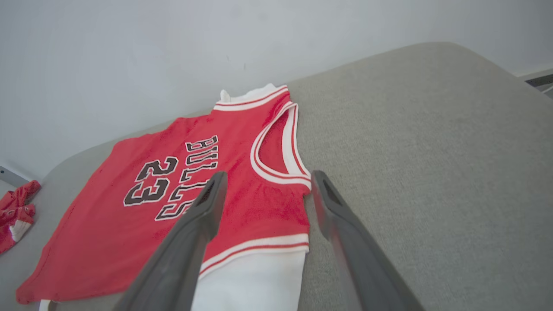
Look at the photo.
the garment near (130, 224) distance to camera: 289 mm
the point at (206, 270) distance to camera: 213 mm
the point at (429, 80) distance to camera: 313 mm
the point at (270, 185) distance to camera: 254 mm
the point at (493, 209) distance to camera: 183 mm
the point at (304, 229) distance to camera: 210 mm
farther from viewpoint the point at (83, 81) vs the point at (268, 131): the point at (83, 81)
3D distance between the garment near (130, 224) and the point at (206, 270): 153 mm
